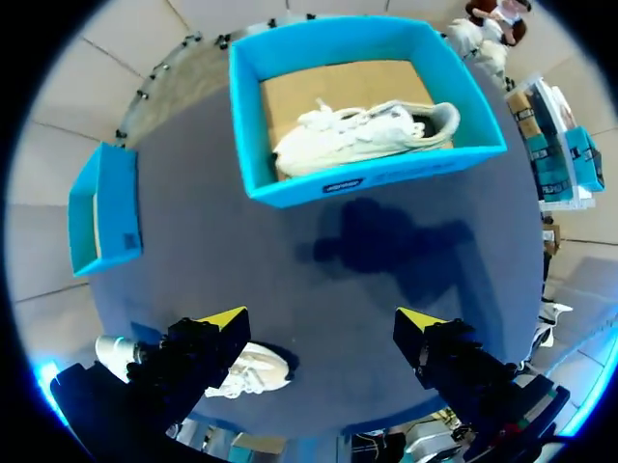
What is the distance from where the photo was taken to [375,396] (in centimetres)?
35.9

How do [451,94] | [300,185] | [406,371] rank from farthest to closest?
1. [406,371]
2. [451,94]
3. [300,185]

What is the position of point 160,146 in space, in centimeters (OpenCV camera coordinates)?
(-41.1, -23.3, 35.5)

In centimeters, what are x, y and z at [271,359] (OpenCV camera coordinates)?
(-9.5, 23.0, 32.6)

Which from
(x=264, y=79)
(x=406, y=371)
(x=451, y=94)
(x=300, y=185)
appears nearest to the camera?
(x=300, y=185)

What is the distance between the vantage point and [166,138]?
0.353 meters

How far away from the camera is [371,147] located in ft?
0.808

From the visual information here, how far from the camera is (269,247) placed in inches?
13.86

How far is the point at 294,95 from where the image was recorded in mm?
329

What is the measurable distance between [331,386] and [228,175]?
0.494 metres

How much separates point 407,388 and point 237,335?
478mm

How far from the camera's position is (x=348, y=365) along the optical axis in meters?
0.357

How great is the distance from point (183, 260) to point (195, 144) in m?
0.258

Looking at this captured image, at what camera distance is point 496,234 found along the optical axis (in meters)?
0.328

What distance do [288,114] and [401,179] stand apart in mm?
242

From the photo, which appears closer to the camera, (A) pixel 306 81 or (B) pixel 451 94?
(B) pixel 451 94

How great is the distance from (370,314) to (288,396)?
0.959 feet

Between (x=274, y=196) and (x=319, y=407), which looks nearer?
(x=274, y=196)

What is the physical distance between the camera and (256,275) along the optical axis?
0.356 meters

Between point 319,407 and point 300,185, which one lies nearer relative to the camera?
point 300,185

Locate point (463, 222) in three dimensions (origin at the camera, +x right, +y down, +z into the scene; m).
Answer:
(0.278, -0.030, 0.332)

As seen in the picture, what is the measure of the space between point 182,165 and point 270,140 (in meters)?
0.217

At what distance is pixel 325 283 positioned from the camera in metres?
0.350
